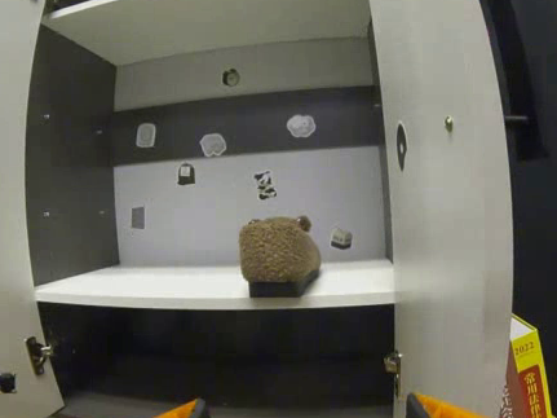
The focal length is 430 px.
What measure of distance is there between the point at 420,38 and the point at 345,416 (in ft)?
1.55

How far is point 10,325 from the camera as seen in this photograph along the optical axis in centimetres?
42.0

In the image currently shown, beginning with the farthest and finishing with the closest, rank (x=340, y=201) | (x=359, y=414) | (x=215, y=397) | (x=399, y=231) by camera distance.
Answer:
(x=340, y=201), (x=215, y=397), (x=359, y=414), (x=399, y=231)

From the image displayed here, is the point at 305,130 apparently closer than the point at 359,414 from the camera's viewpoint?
No

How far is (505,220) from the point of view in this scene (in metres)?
0.15

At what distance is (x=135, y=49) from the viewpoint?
677 mm

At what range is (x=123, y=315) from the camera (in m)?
0.71

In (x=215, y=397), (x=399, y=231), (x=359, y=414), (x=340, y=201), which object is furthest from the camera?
(x=340, y=201)

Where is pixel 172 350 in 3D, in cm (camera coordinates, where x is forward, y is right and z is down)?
(70.8, -19.9, 29.6)

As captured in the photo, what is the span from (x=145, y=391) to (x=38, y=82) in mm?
542

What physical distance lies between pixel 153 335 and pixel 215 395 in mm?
234

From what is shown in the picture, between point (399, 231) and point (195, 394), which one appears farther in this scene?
point (195, 394)

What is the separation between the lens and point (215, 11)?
56.3 cm

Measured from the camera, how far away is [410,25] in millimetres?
241

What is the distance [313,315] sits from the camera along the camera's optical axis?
2.210 feet

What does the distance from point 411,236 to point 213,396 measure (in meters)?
0.41

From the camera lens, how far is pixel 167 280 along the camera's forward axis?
1.859ft

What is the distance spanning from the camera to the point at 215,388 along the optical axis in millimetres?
553

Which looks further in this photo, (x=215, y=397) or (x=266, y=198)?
(x=266, y=198)

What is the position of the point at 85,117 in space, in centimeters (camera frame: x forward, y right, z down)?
(65.1, -33.9, -18.1)

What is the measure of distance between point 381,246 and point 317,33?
1.454ft

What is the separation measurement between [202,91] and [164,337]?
51.9 centimetres

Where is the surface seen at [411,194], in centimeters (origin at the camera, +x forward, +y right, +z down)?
(30.0, 10.0, -1.2)
